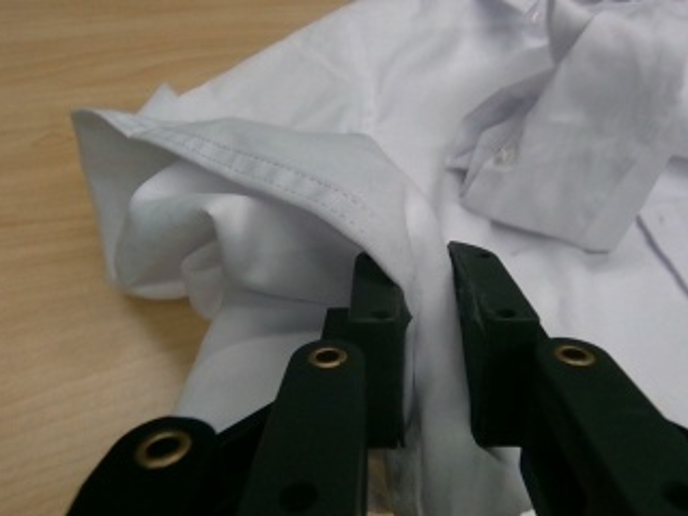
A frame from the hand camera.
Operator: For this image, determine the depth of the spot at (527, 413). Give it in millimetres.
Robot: 75 millimetres
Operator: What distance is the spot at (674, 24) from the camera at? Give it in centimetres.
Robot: 23.0 centimetres
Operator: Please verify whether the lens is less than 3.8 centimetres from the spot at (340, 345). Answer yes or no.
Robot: No
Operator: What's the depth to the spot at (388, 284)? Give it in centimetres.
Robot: 8.9 centimetres
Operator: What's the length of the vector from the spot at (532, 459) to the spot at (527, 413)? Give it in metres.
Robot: 0.007 metres
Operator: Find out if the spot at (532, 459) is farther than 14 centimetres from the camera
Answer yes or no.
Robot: No
